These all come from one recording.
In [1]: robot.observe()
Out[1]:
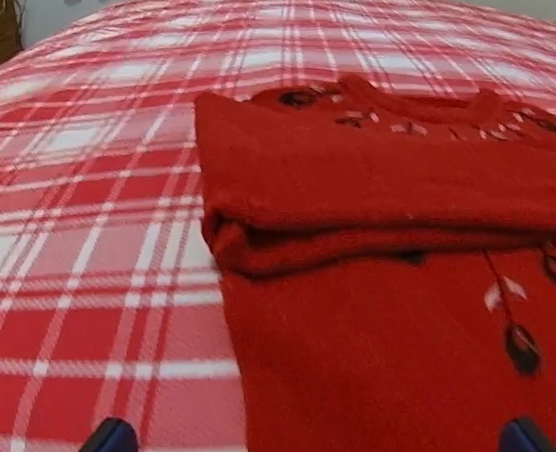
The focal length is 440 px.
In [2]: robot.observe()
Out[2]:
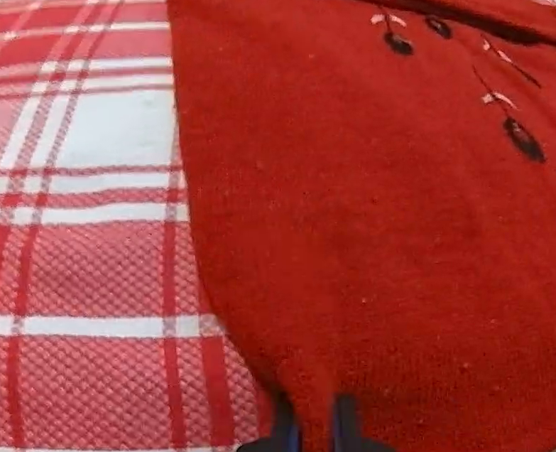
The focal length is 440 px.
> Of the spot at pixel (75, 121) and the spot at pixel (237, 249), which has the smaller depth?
The spot at pixel (237, 249)
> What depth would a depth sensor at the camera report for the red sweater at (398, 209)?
~14.7cm
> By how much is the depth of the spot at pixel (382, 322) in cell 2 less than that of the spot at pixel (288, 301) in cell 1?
6.6cm
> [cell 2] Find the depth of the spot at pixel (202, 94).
~16.8cm
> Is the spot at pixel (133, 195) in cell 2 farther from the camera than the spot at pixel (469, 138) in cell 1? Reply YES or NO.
NO
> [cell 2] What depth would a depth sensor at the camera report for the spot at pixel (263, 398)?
~11.1cm
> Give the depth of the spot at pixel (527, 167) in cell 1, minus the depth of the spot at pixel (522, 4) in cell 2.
-6.9cm
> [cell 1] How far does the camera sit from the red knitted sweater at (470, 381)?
~15.1cm
